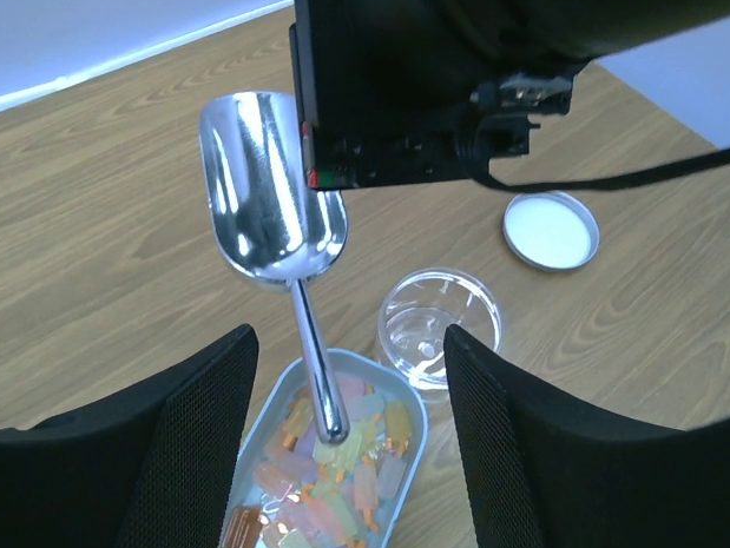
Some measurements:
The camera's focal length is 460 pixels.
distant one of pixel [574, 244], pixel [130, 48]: Pixel [130, 48].
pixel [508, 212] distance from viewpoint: 0.428 m.
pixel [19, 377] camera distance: 0.335 m.
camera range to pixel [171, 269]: 0.386 m.
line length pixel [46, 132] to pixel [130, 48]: 0.140 m.
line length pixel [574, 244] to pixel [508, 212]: 0.065 m.
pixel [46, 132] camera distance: 0.454 m.
